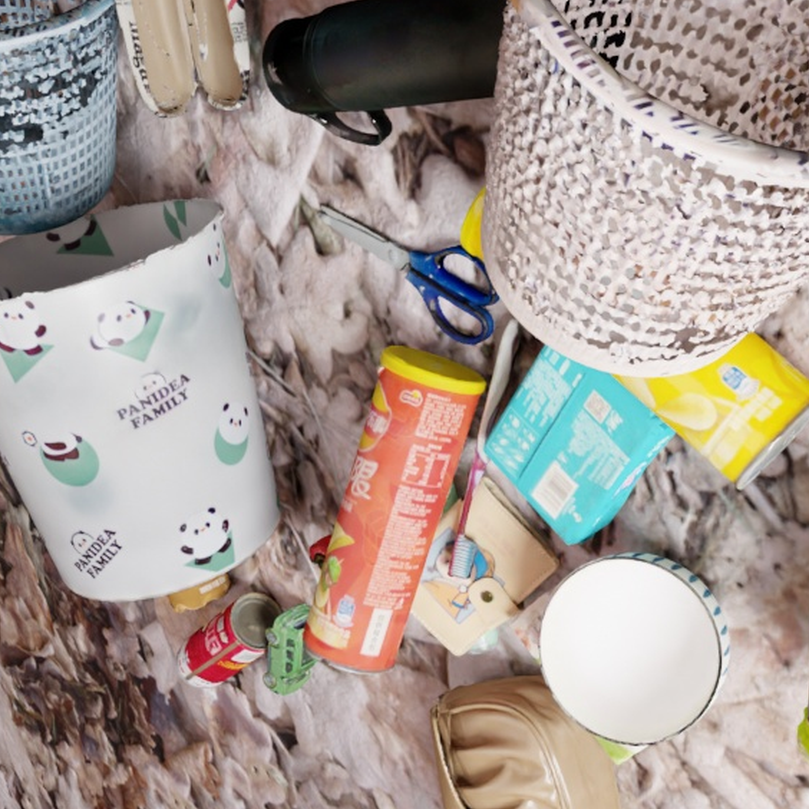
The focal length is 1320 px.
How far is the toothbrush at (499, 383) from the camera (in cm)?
87.2
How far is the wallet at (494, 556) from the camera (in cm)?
92.3
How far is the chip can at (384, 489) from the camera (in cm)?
89.1
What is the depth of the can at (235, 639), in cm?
119.5
